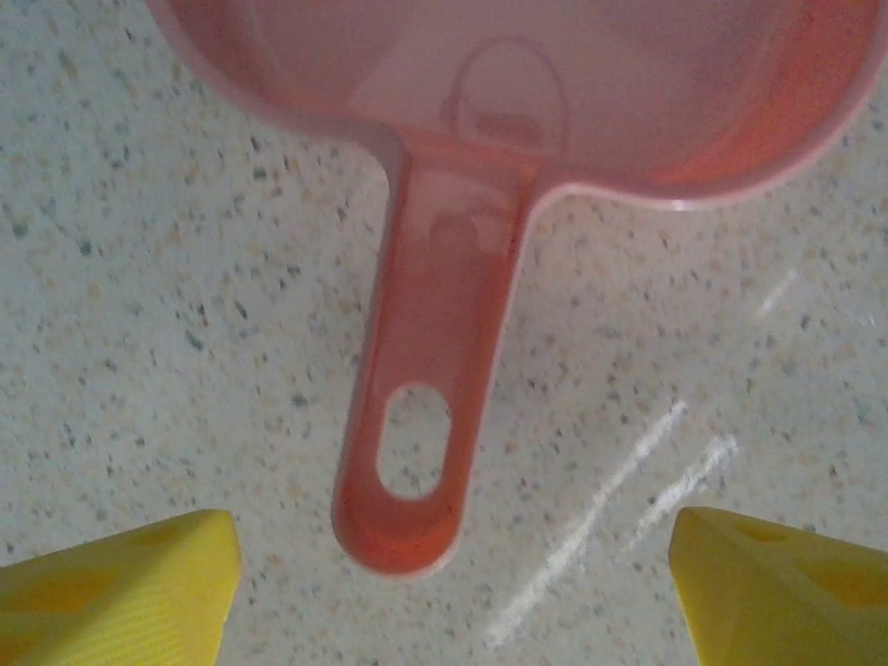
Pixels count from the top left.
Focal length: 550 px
Operator: the depth at the pink dustpan near (458,319)? In centimeters, please. Digits only.
Robot: 10.6
Operator: Give me the side offset to the pink dustpan near (458,319), measured from the fingertips. In centimeters, please.
Robot: right: 0.1
Operator: Camera frame question: should the TCP go up or down to point at the pink dustpan near (458,319)?
Robot: up
